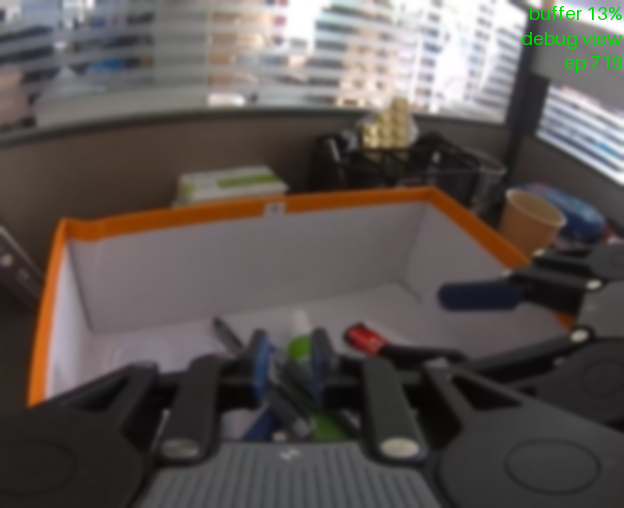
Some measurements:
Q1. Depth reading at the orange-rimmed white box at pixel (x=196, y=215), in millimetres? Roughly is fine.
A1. Estimated at 226 millimeters.

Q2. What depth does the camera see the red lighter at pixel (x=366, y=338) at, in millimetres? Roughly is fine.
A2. Its depth is about 244 millimeters.

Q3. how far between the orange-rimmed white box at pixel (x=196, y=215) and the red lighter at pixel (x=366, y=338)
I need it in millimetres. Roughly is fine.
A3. About 136 millimeters.

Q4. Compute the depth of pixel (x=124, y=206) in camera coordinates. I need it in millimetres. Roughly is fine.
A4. Estimated at 326 millimeters.

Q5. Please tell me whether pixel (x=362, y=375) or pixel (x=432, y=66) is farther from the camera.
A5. It would be pixel (x=432, y=66).

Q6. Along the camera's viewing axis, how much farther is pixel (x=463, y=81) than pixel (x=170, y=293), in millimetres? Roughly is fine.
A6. By about 207 millimeters.

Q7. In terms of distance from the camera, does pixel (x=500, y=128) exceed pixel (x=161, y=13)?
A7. yep

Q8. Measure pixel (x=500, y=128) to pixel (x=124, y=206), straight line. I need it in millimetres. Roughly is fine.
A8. Just about 567 millimeters.

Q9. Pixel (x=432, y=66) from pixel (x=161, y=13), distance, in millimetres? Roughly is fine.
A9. ~332 millimeters

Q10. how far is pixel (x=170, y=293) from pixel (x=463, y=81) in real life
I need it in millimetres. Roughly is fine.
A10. It comes to 466 millimeters.

